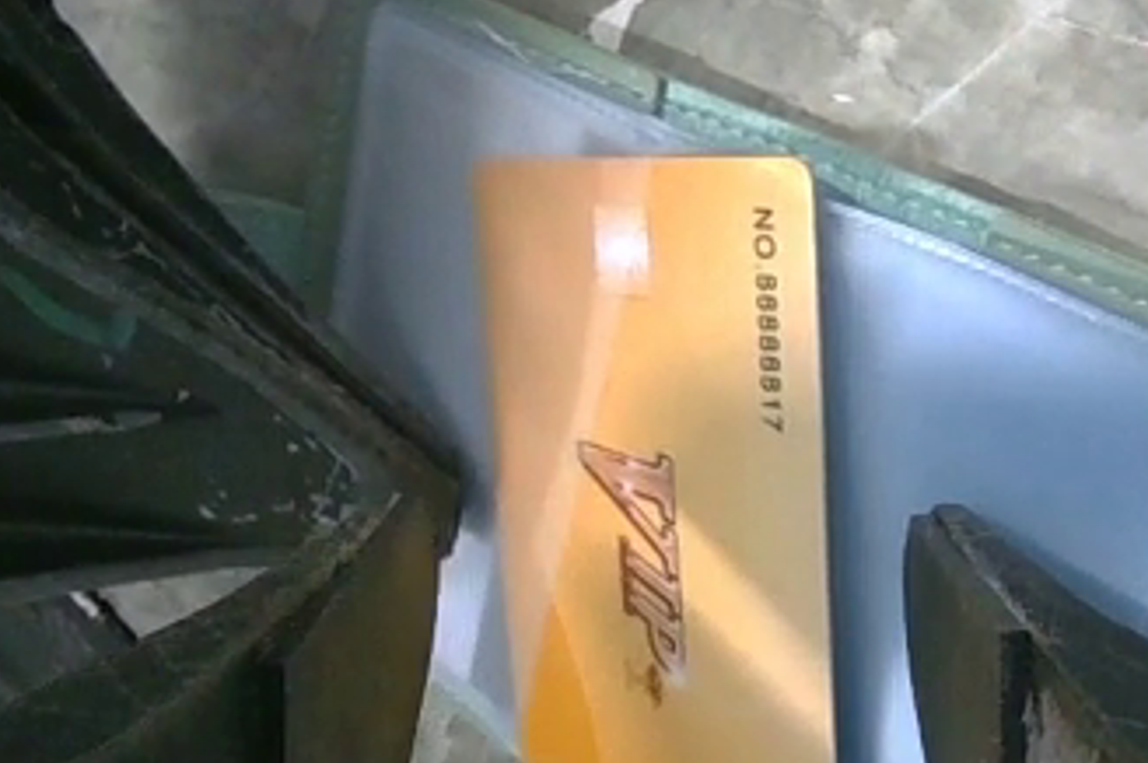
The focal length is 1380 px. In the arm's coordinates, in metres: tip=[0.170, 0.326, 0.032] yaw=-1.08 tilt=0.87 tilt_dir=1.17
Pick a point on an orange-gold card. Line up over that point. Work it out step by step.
Orange-gold card: pixel (652, 285)
Where the gripper would land: (749, 491)
Gap right in the picture ~ -0.014 m
Gap up in the picture ~ 0.022 m
Picture right, in the arm's axes = (cos(yaw), sin(yaw)) = (cos(-1.08), sin(-1.08)) = (0.471, -0.882)
Picture up, in the arm's axes = (-sin(yaw), cos(yaw)) = (0.882, 0.471)
Move = gap right * picture right + gap up * picture up = -0.014 * (0.471, -0.882) + 0.022 * (0.882, 0.471) = (0.013, 0.023) m
New position = tip + move = (0.170, 0.326) + (0.013, 0.023) = (0.183, 0.349) m
Distance to move = sqrt(0.013**2 + 0.023**2) = 0.026 m
Lined up to begin with (within 0.02 m)? 0.026 >= 0.02, so no
